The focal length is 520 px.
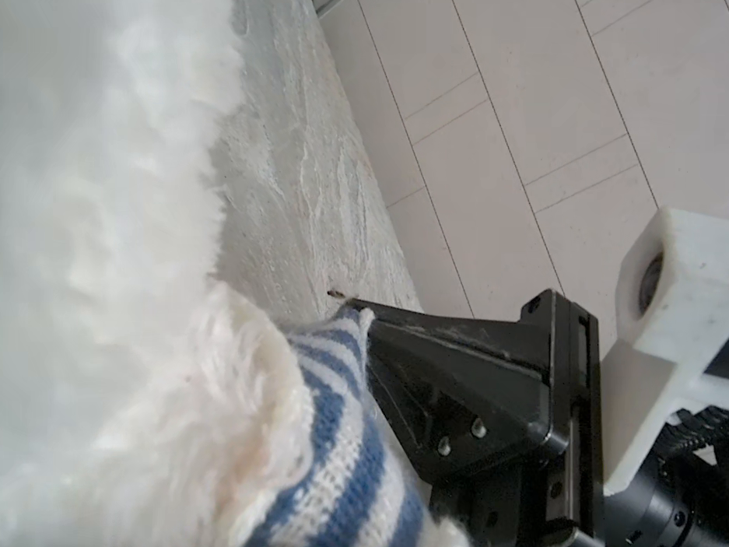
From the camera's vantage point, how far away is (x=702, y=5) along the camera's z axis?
633 mm

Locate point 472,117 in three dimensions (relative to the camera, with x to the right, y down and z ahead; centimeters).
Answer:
(14.7, -19.7, 74.7)

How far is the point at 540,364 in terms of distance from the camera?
0.632 feet

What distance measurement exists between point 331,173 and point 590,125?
336 mm

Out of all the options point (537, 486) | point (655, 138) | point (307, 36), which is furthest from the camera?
point (307, 36)

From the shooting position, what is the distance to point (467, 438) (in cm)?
19.6

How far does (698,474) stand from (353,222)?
45.6cm

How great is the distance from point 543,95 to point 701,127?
0.606 feet

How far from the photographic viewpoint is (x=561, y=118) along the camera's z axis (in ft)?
2.29

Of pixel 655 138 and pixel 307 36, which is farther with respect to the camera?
pixel 307 36

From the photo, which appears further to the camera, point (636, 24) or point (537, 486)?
point (636, 24)

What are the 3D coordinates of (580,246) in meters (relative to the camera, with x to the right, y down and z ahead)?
(0.277, -0.028, 0.689)

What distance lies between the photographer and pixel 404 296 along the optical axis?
67.1 cm

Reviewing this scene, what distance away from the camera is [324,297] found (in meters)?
0.50

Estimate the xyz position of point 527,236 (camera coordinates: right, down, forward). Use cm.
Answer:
(21.8, -4.1, 71.7)

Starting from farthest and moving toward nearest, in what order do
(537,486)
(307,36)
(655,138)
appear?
1. (307,36)
2. (655,138)
3. (537,486)

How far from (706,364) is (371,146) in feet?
2.31

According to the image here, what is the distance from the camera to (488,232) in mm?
738

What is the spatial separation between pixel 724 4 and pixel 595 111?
0.16 m

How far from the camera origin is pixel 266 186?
48.5 cm

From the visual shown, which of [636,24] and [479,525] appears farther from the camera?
[636,24]

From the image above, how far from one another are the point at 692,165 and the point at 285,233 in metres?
0.49

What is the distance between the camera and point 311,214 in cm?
53.8
